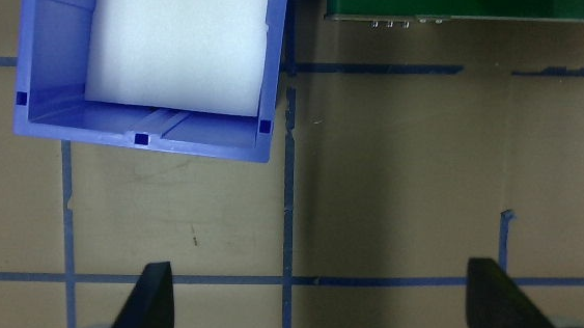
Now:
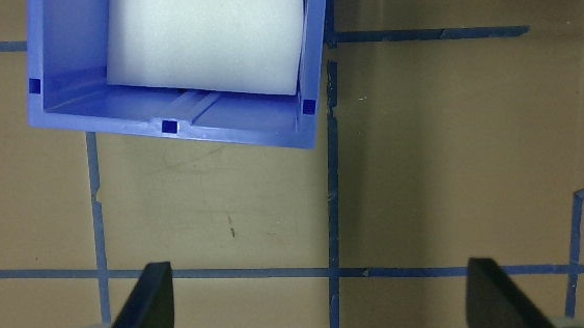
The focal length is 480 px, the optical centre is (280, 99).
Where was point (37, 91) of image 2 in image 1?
[23, 103]
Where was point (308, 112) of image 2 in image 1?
[264, 131]
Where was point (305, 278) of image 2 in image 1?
[260, 286]
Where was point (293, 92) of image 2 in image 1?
[254, 114]
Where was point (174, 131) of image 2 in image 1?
[145, 143]
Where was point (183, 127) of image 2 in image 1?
[153, 139]
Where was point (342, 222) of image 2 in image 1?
[296, 234]
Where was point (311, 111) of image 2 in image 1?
[267, 130]
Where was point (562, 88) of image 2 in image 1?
[491, 120]
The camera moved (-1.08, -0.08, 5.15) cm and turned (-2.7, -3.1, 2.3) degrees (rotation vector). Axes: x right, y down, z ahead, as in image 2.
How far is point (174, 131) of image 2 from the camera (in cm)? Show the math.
Same point in image 1: (145, 143)
Lens distortion: small
With the camera's turn undone = (145, 143) rotated by (2.7, 3.1, -2.3) degrees = (174, 125)
Parallax in y = 125 - 131 = -6 px, too small to triangulate
Depth: about 33.1 cm
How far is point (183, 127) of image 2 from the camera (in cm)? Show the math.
Same point in image 1: (153, 139)
Lens distortion: small
With the camera's turn undone = (153, 139) rotated by (2.7, 3.1, -2.3) degrees = (182, 120)
Parallax in y = 120 - 127 = -7 px, too small to triangulate
Depth: about 33.1 cm
